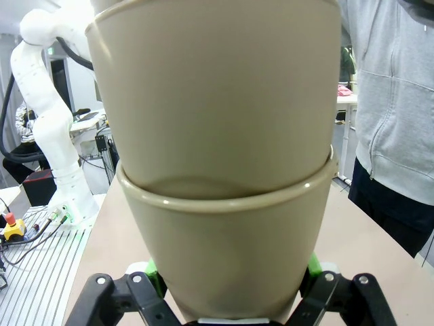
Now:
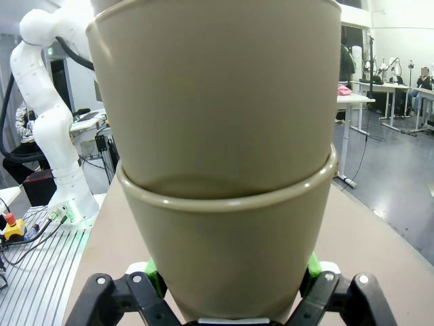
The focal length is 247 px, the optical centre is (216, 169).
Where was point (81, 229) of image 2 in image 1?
[80, 229]
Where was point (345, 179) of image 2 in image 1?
[345, 180]
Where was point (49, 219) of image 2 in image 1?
[49, 219]
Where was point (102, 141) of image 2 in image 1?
[102, 141]
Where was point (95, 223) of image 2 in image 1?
[95, 224]
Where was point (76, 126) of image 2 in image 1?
[77, 126]
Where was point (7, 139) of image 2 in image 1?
[7, 139]
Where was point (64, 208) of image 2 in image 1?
[64, 208]
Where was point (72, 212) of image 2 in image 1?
[72, 212]
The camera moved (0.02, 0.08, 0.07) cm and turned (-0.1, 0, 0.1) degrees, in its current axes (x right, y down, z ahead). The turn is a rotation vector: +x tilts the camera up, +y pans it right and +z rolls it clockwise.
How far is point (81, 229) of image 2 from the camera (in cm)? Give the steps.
In image 1: (80, 229)
Lens distortion: too large to triangulate
Depth by eye ≈ 73.8 cm
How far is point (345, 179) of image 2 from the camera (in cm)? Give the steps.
In image 1: (345, 180)
Lens distortion: too large to triangulate
Depth by eye ≈ 220.1 cm
